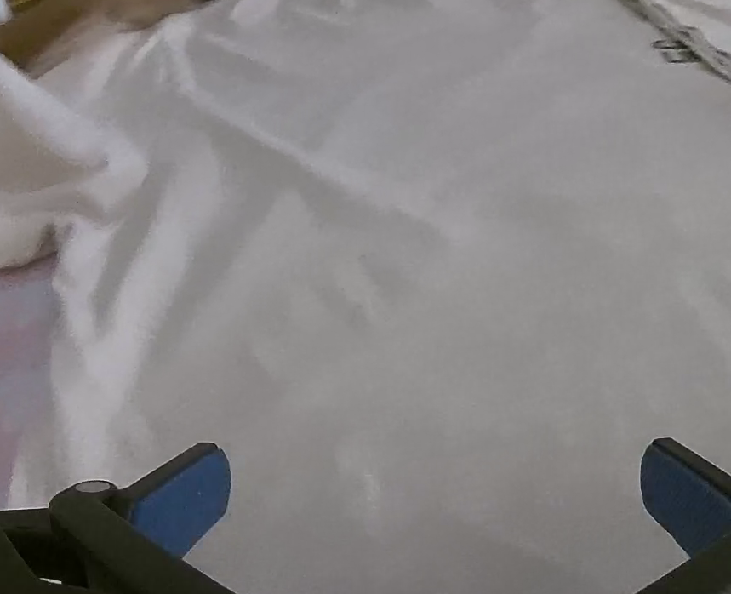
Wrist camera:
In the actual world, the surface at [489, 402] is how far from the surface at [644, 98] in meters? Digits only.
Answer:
0.193
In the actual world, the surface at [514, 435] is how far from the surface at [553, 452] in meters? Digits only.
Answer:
0.013
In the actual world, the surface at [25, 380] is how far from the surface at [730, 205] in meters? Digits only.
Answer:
0.304
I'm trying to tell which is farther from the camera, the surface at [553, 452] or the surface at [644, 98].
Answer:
surface at [644, 98]
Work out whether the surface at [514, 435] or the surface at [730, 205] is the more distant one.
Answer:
surface at [730, 205]
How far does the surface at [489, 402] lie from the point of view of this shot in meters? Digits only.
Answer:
0.199
